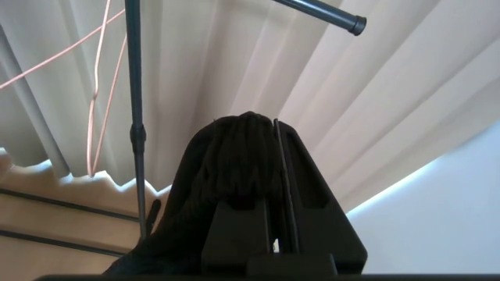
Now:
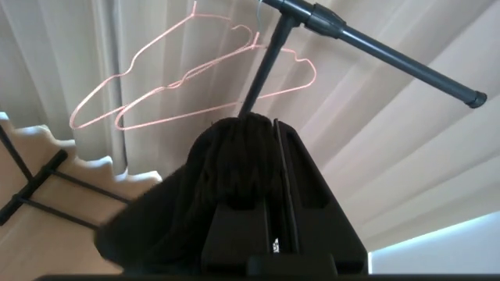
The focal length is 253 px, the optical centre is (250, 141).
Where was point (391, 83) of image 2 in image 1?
[310, 34]
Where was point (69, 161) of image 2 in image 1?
[6, 180]
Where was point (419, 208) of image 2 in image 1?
[374, 164]
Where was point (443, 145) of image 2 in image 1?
[378, 94]
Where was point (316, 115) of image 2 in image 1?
[247, 83]
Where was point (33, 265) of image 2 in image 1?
out of view
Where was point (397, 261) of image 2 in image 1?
[365, 221]
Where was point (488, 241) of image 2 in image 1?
[438, 184]
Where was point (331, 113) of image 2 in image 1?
[261, 78]
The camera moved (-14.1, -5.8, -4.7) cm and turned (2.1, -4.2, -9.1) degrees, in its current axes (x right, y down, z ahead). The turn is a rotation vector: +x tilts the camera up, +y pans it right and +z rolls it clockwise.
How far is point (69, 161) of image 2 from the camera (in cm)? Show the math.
Match in image 1: (6, 180)
Lens distortion: too large to triangulate
Estimated depth ~ 130.6 cm
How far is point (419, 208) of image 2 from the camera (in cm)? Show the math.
Match in image 1: (374, 164)
Lens distortion: small
With the camera's turn undone = (374, 164) rotated by (-2.1, 4.2, 9.1) degrees = (392, 196)
Parallax in x = 392 - 419 = -27 px
Pixels from centre = 392 - 250 = 142 px
Depth = (focal length * move right - pixels from centre * move ahead) / parallax = (253 * (-14.1) - 142 * (-4.7)) / (-27) = (-3567.3 - (-667.4)) / (-27) = -2899.9 / (-27) = 107.4 cm
